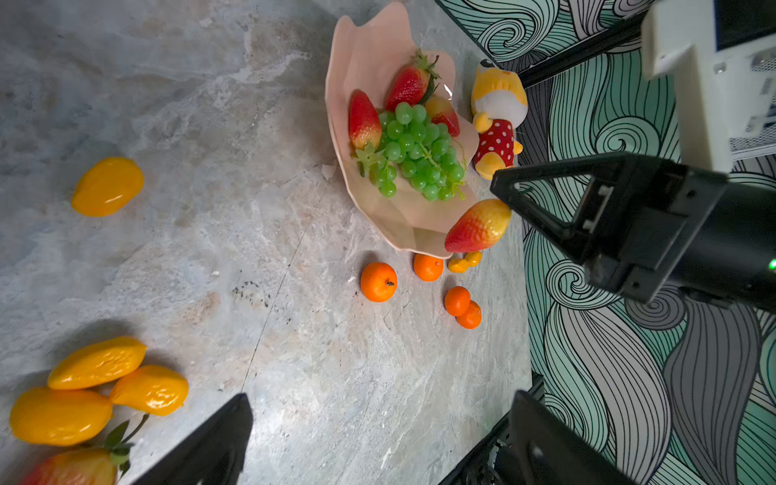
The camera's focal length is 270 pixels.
relative position of the strawberry near (481,226) wrt fingertips in gripper coords Right by 8.0 centimeters, up by 0.6 centimeters, forward by 13.7 centimeters.
would 20 centimeters of forward travel leave the gripper short of the fruit bowl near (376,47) Yes.
how much distance between gripper fingers and the tangerine near (378,277) 20.2 centimeters.
If the end effector should aim straight at the fruit bowl, what in-plane move is needed? Left by 0.2 centimeters, up by 13.7 centimeters.
